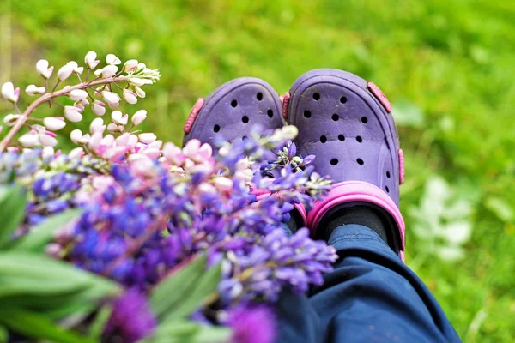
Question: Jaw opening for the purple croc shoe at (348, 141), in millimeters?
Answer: 79 millimetres.

